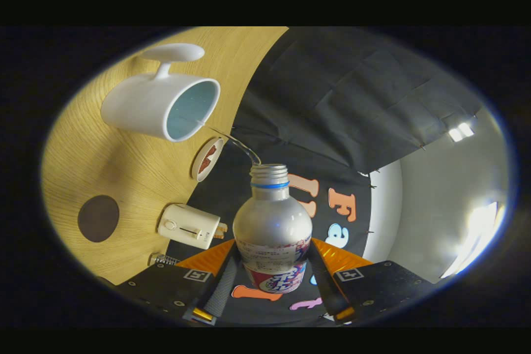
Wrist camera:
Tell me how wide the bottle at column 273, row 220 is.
0.059 meters.
